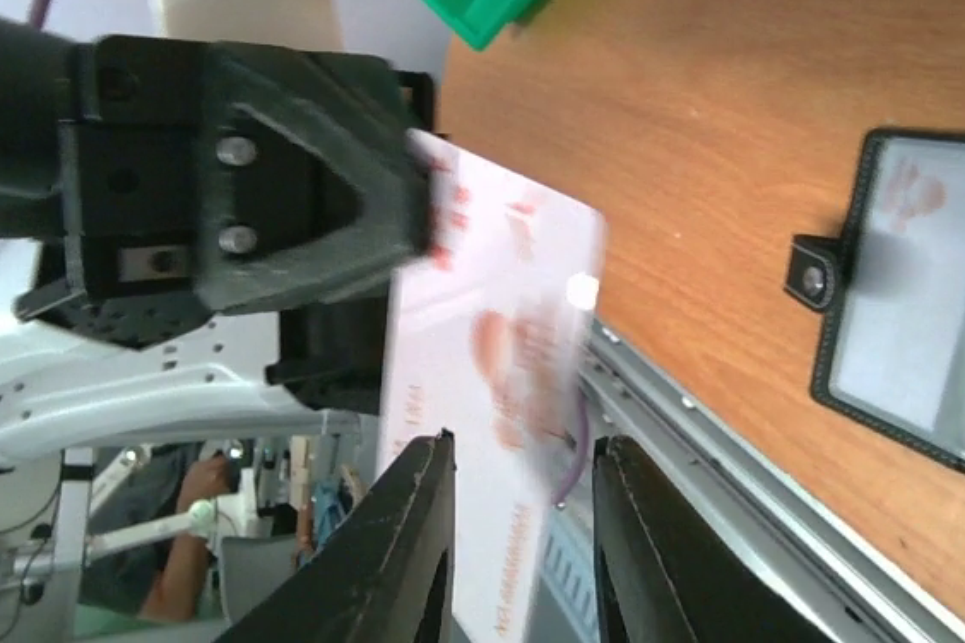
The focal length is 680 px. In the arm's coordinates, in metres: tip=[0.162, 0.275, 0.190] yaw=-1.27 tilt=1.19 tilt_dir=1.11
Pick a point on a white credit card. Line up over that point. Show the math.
White credit card: pixel (491, 313)
Going straight down, the gripper lands at: (544, 468)
Gap right in the picture ≈ -0.007 m
Gap up in the picture ≈ 0.023 m
Picture right, in the arm's axes = (cos(yaw), sin(yaw)) = (cos(-1.27), sin(-1.27)) = (0.296, -0.955)
Picture up, in the arm's axes = (-sin(yaw), cos(yaw)) = (0.955, 0.296)
Move = gap right · picture right + gap up · picture up = -0.007 · (0.296, -0.955) + 0.023 · (0.955, 0.296) = (0.020, 0.013) m
Goal = tip + move = (0.162, 0.275) + (0.020, 0.013) = (0.182, 0.288) m
Distance to move = √(0.020² + 0.013²) = 0.024 m
Already lined up (within 0.02 m)? 0.024 ≥ 0.02, so no
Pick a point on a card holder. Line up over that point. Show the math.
Card holder: pixel (940, 291)
Going straight down, the gripper lands at: (544, 468)
Gap right in the picture ≈ -0.033 m, ignoring height (the point only appears right of the landing spot because of the viewpoint)
Gap up in the picture ≈ 0.043 m
Picture right, in the arm's axes = (cos(yaw), sin(yaw)) = (cos(-1.27), sin(-1.27)) = (0.296, -0.955)
Picture up, in the arm's axes = (-sin(yaw), cos(yaw)) = (0.955, 0.296)
Move = gap right · picture right + gap up · picture up = -0.033 · (0.296, -0.955) + 0.043 · (0.955, 0.296) = (0.031, 0.044) m
Goal = tip + move = (0.162, 0.275) + (0.031, 0.044) = (0.193, 0.319) m
Distance to move = √(0.031² + 0.044²) = 0.054 m
Already lined up (within 0.02 m)? 0.054 ≥ 0.02, so no
